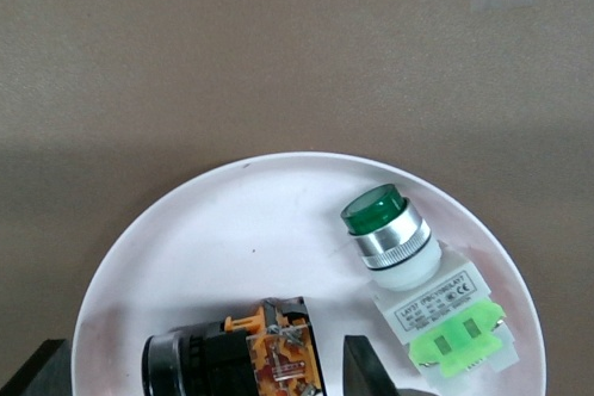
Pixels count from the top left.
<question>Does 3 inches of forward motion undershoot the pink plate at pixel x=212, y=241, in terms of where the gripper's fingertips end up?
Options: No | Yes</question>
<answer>No</answer>
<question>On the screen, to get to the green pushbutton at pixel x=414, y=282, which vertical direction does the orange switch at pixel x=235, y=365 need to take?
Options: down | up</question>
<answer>up</answer>
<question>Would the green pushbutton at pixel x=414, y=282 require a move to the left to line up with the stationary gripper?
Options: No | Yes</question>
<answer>Yes</answer>
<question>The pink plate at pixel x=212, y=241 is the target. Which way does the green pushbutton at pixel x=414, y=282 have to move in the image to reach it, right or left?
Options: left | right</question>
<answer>left</answer>
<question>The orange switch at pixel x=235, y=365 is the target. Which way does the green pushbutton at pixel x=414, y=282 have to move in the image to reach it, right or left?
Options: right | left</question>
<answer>left</answer>
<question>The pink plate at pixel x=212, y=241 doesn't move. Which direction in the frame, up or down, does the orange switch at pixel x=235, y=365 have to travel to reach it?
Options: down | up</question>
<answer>up</answer>
